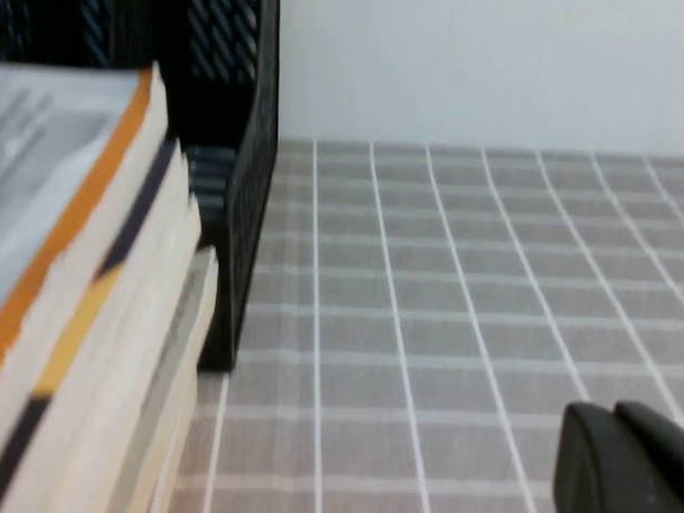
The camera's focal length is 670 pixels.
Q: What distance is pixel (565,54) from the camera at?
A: 21.9 inches
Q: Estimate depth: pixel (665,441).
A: 3.8 inches
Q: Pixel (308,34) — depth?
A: 21.2 inches
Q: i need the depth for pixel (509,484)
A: 12.3 inches
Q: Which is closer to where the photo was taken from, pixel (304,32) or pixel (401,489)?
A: Pixel (401,489)
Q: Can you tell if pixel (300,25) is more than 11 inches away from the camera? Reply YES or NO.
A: YES
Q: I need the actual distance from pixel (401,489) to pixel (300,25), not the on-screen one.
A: 14.7 inches
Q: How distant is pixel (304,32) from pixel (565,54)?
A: 8.4 inches
